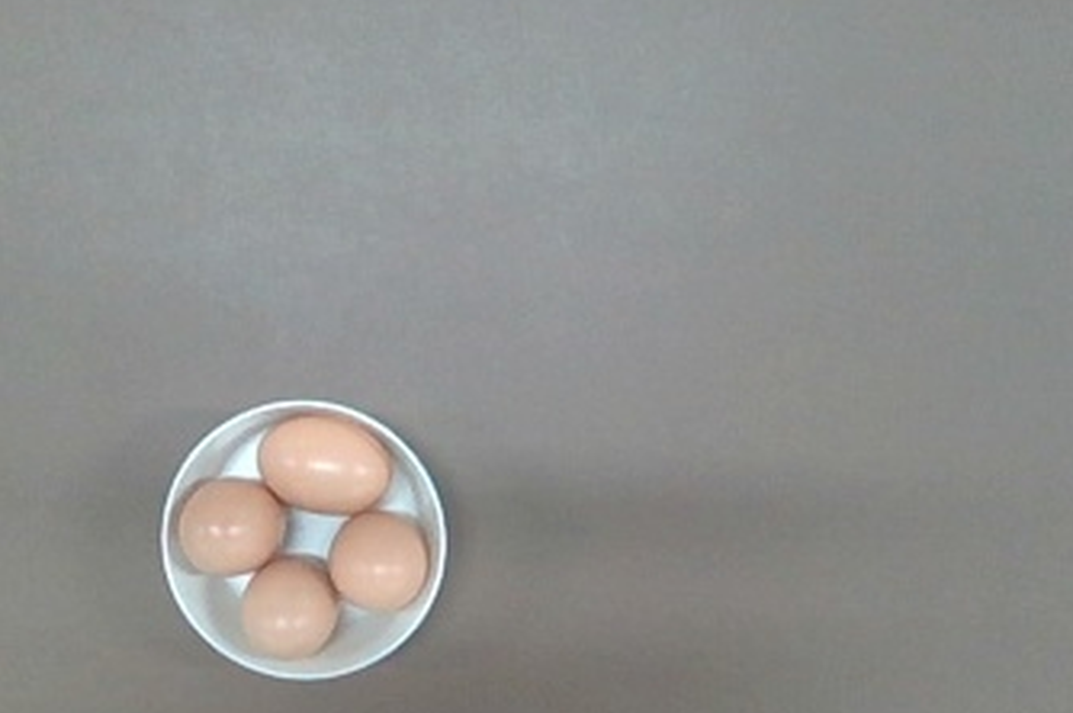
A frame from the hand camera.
Looking at the picture, what's the actual width of the small smooth orange-brown egg at (229, 525)?

44 mm

Distance of the small smooth orange-brown egg at (229, 525) from the lens?

517 mm

Depth reading at the bowl?

545 mm

